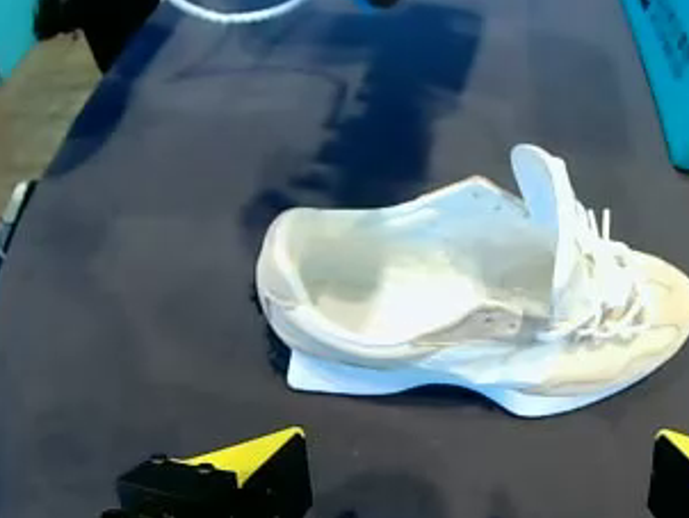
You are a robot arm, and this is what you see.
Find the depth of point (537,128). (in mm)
Close to 410 mm.
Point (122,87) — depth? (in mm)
The depth is 491 mm.
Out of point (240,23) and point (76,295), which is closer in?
That would be point (76,295).
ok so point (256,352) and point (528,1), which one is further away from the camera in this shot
Point (528,1) is further away.
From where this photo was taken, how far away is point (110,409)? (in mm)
It's about 318 mm away.
